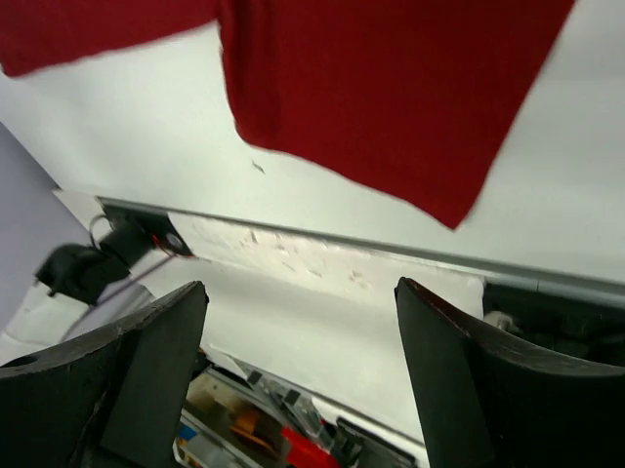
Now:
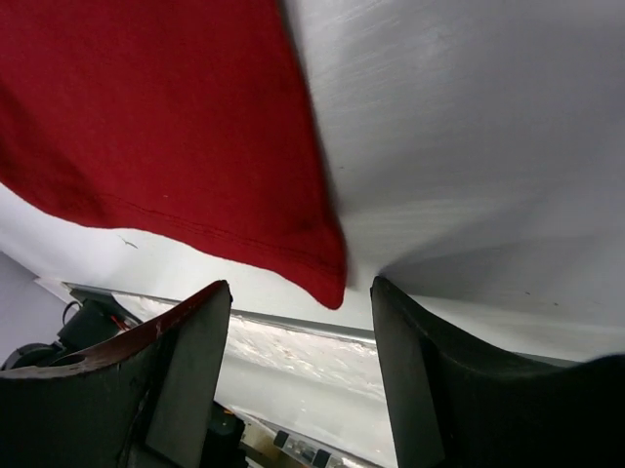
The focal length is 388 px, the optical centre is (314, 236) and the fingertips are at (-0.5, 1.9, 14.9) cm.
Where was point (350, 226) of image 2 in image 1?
[500, 165]
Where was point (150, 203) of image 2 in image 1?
[328, 137]
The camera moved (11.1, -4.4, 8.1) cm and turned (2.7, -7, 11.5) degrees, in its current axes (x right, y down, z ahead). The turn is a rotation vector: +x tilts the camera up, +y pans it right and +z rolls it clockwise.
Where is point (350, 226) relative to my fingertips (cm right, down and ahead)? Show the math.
In image 1: (500, 165)
Lens distortion: small
Corrected for the turn = (500, 165) rotated by (-2.7, 7, -11.5) degrees = (542, 137)
Parallax in x = 542 - 350 = 192 px
Pixels from centre = 542 - 314 = 228 px
Depth = (focal length * move right - pixels from centre * move ahead) / parallax = (388 * 11.1 - 228 * 8.1) / 192 = (4306.8 - 1846.8) / 192 = 2460 / 192 = 12.8 cm
Right of the camera = (x - centre x) * depth / focal length = (350 - 314) * 12.8 / 388 = 1.2 cm
Down from the camera = (y - centre y) * depth / focal length = (226 - 236) * 12.8 / 388 = -0.3 cm
Offset = (right, down, depth) - fingertips = (1.2, -0.3, 12.8) - (-0.5, 1.9, 14.9) = (1.7, -2.2, -2.1) cm
Between the fingers? no
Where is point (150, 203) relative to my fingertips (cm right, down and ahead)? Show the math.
In image 1: (328, 137)
Lens distortion: small
Corrected for the turn = (328, 137) rotated by (-2.7, 7, -11.5) degrees = (357, 150)
Parallax in x = 357 - 150 = 207 px
Pixels from centre = 357 - 314 = 43 px
Depth = (focal length * move right - pixels from centre * move ahead) / parallax = (388 * 11.1 - 43 * 8.1) / 207 = (4306.8 - 348.3) / 207 = 3958.5 / 207 = 19.1 cm
Right of the camera = (x - centre x) * depth / focal length = (150 - 314) * 19.1 / 388 = -8.1 cm
Down from the camera = (y - centre y) * depth / focal length = (203 - 236) * 19.1 / 388 = -1.6 cm
Offset = (right, down, depth) - fingertips = (-8.1, -1.6, 19.1) - (-0.5, 1.9, 14.9) = (-7.6, -3.5, 4.2) cm
Between the fingers? no
